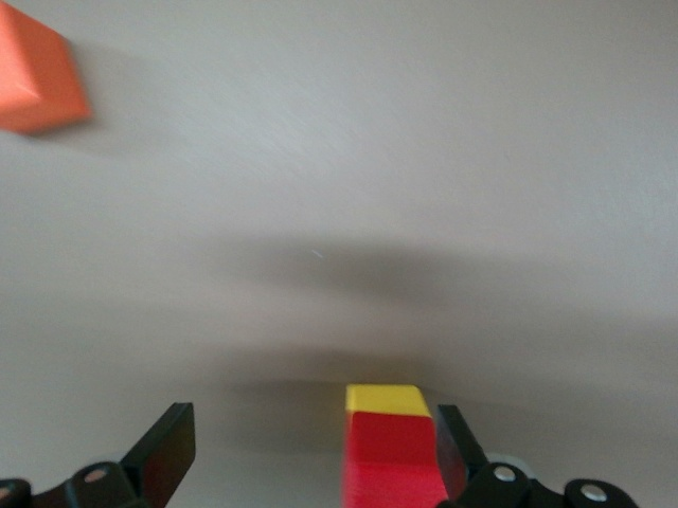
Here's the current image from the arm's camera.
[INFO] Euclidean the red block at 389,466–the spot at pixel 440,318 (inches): 4.1
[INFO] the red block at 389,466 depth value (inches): 8.2
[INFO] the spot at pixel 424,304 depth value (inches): 10.9
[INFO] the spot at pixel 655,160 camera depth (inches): 10.3
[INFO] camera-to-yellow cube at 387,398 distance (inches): 10.6
